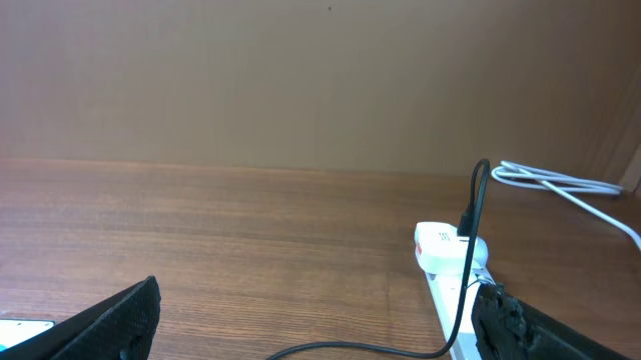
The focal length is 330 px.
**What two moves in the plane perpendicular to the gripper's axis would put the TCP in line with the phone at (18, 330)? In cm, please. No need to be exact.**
27 centimeters to the left, 18 centimeters down

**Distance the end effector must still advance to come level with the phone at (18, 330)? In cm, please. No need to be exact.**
about 14 centimeters

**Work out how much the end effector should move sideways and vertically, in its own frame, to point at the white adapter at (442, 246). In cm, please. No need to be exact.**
13 centimeters to the right, 13 centimeters down

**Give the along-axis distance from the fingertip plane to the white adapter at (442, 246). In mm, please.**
about 206 millimeters

